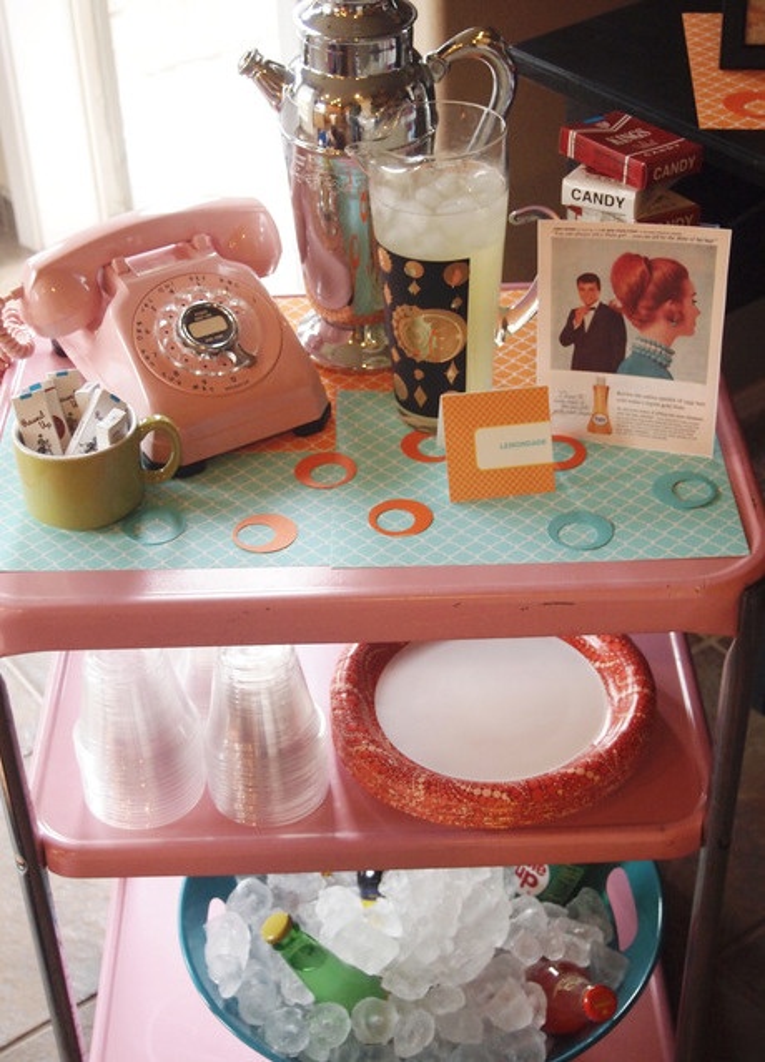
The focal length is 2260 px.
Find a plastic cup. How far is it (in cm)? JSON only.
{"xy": [265, 738], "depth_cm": 170.2}
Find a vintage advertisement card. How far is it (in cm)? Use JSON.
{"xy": [632, 331], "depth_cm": 168.0}
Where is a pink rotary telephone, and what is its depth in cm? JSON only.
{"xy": [182, 323], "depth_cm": 172.5}
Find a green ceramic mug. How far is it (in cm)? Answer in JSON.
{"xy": [93, 477], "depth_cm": 160.9}
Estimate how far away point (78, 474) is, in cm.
160.4
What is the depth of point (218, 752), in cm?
171.3
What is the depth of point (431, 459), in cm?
171.4
